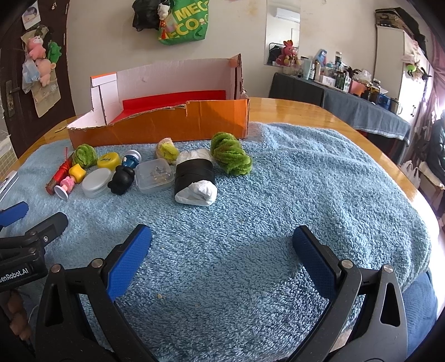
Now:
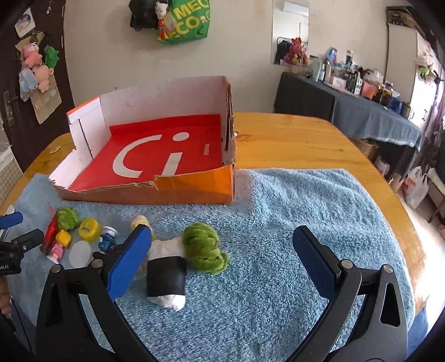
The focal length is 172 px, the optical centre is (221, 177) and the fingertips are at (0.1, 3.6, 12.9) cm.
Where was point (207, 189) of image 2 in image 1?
[227, 118]
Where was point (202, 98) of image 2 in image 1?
[210, 76]
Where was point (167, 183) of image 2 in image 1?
[196, 108]
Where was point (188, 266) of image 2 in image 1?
[216, 172]
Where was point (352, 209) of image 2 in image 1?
[346, 151]
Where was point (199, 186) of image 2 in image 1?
[222, 114]
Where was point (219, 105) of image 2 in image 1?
[225, 82]
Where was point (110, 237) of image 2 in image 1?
[135, 159]
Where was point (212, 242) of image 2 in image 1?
[237, 143]
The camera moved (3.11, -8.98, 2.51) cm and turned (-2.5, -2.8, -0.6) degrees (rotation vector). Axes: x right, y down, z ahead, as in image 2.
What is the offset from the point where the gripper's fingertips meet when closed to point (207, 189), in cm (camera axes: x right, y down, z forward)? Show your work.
Same point in image 1: (227, 118)
Lens distortion: small
Without the rotation = (227, 118) rotated by (2.5, 2.8, 0.6) degrees = (236, 109)
Disparity in y = 109 - 189 = -80 px
Pixels from centre = 109 - 177 = -68 px
Depth = (focal length · move down - pixels from centre · move ahead) / disparity = (172 · (-8.98) - (-68) · 2.51) / (-80) = (-1544.56 - (-170.68)) / (-80) = -1373.88 / (-80) = 17.2 cm
Right of the camera = (x - centre x) · depth / focal length = (207 - 221) · 17.2 / 172 = -1.4 cm
Down from the camera = (y - centre y) · depth / focal length = (189 - 177) · 17.2 / 172 = 1.2 cm
Offset = (right, down, depth) - fingertips = (-1.4, 1.2, 17.2) - (0.1, 3.6, 12.9) = (-1.5, -2.4, 4.3) cm
Between the fingers? no
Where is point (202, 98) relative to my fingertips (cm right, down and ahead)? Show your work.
Same point in image 1: (210, 76)
Lens distortion: too large to triangulate
Depth by eye ≈ 30.3 cm
Right of the camera ≈ -3.5 cm
Down from the camera ≈ -15.1 cm
Offset = (right, down, depth) - fingertips = (-3.5, -15.1, 30.3) - (0.1, 3.6, 12.9) = (-3.6, -18.7, 17.4) cm
Between the fingers? no
